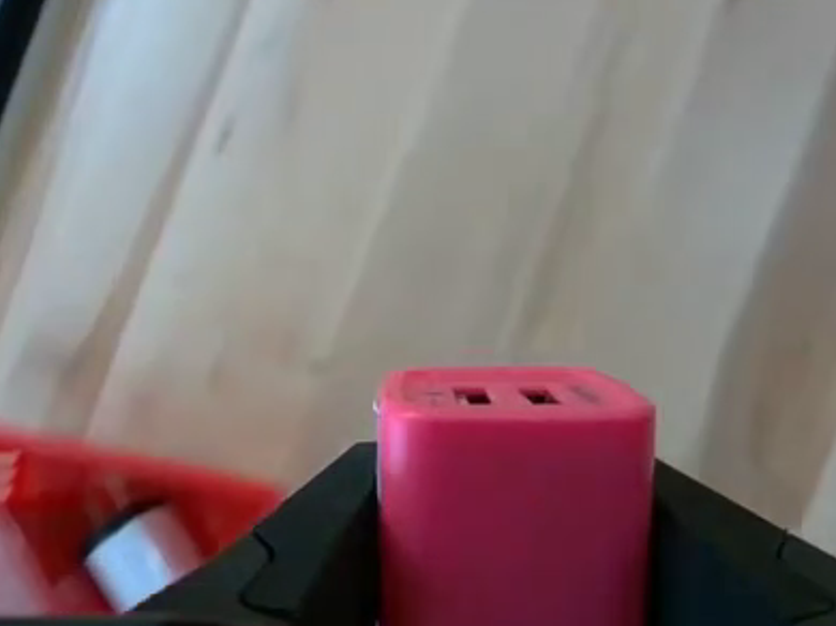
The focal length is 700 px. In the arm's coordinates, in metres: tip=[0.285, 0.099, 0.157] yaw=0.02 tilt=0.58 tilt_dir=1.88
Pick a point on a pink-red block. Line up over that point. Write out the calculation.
Pink-red block: at (515, 545)
Going straight down, the gripper lands at: (493, 488)
Gap right in the image ≈ 0.006 m
Gap up in the image ≈ -0.007 m
Image right, in the arm's axes = (cos(yaw), sin(yaw)) = (cos(0.02), sin(0.02)) = (1.000, 0.020)
Image up, in the arm's axes = (-sin(yaw), cos(yaw)) = (-0.020, 1.000)
Move = gap right × image right + gap up × image up = 0.006 × (1.000, 0.020) + (-0.007) × (-0.020, 1.000) = (0.006, -0.007) m
Goal = tip + move = (0.285, 0.099) + (0.006, -0.007) = (0.291, 0.092) m
Distance to move = √(0.006² + (-0.007)²) = 0.009 m
Lined up to begin with (within 0.02 m)? 0.009 < 0.02, so yes
